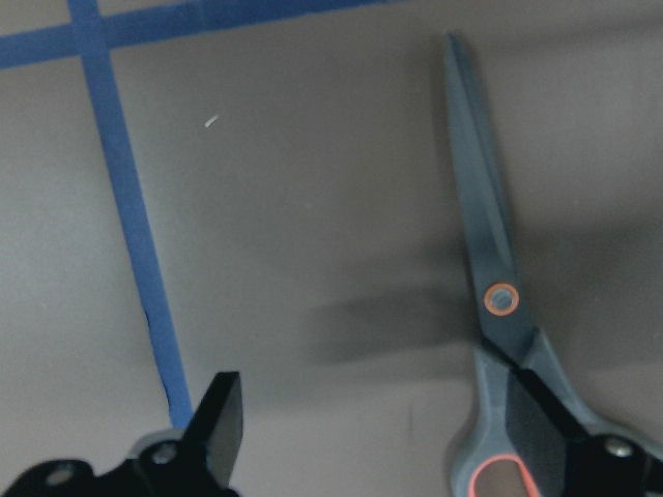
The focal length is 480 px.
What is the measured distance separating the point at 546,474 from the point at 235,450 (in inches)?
3.41

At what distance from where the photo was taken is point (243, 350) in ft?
0.563

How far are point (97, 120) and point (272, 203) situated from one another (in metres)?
0.065

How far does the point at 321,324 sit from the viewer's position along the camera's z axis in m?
0.166

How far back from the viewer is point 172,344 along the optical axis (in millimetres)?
174

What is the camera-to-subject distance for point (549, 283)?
15.5 centimetres

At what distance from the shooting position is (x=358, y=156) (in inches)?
5.99

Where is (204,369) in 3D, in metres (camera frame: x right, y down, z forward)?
(-0.048, 0.045, 0.175)

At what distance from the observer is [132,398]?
0.601 ft

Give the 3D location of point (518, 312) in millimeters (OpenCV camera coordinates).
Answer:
(60, 21, 156)

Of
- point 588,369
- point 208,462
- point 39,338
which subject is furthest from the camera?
point 39,338

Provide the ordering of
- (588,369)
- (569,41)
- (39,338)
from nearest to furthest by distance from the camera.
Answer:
(569,41) < (588,369) < (39,338)

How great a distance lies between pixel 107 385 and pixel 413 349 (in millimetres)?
118

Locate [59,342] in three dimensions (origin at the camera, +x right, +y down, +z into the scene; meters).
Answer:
(-0.106, 0.036, 0.183)

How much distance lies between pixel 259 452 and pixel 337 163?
0.368 feet

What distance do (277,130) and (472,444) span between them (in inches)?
5.01

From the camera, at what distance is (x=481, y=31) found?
141 mm

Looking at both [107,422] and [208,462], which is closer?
[208,462]

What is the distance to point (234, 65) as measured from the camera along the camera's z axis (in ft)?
0.494

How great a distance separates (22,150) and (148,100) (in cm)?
5.1

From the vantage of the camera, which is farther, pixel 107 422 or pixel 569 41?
pixel 107 422

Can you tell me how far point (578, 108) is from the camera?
0.143 m
